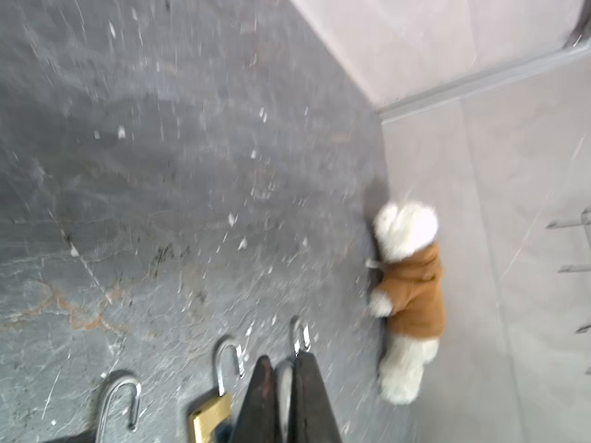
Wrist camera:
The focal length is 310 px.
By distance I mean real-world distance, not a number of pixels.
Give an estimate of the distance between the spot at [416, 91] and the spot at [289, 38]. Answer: ~0.454 m
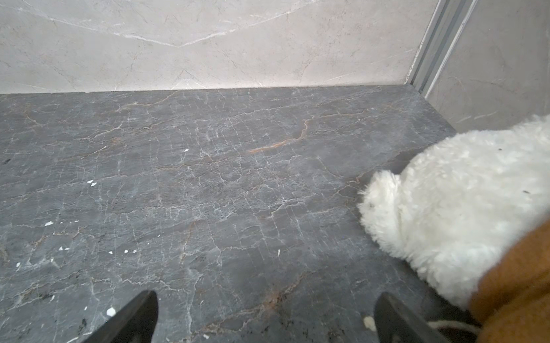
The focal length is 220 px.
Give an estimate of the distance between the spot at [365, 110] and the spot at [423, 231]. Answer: ~0.242 m
